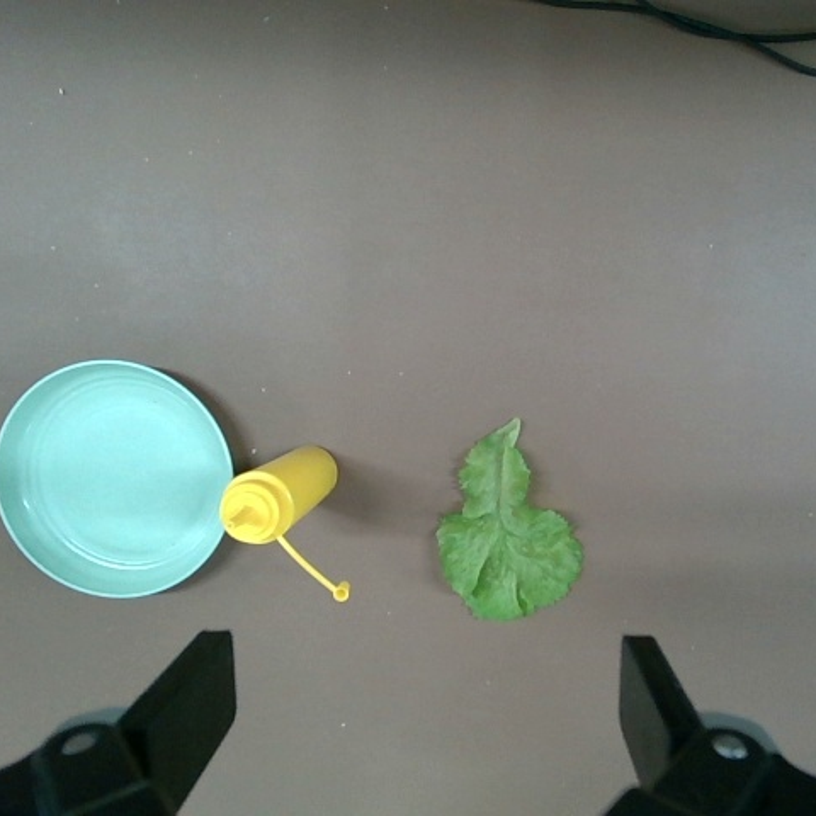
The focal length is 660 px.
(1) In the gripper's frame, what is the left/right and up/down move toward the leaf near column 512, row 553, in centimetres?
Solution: 4.4 cm to the right; 10.5 cm down
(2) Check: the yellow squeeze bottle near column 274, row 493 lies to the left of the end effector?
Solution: yes
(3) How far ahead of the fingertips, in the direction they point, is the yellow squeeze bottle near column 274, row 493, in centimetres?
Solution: roughly 24.9 cm
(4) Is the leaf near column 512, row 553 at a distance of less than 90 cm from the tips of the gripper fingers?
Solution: yes
